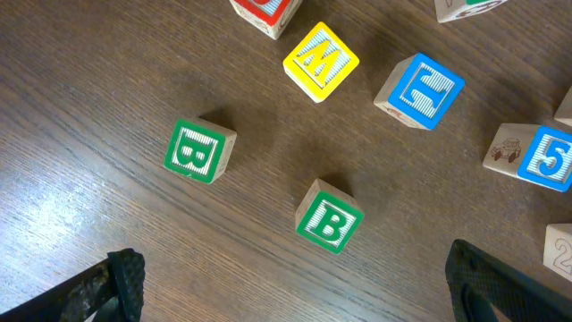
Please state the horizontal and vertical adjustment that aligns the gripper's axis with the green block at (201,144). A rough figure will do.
left: 0.05 m / up: 0.01 m
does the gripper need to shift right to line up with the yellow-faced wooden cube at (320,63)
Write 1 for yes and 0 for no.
1
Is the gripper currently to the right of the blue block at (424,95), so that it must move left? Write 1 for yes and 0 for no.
0
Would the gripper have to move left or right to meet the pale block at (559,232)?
right
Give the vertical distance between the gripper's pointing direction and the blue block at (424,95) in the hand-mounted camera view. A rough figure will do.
up: 0.04 m
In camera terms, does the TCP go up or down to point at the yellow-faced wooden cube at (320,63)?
up
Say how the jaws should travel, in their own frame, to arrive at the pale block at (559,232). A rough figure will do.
right: 0.18 m / down: 0.05 m / forward: 0.08 m
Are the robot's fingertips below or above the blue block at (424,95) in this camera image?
below
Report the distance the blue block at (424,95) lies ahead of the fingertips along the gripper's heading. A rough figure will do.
0.08 m
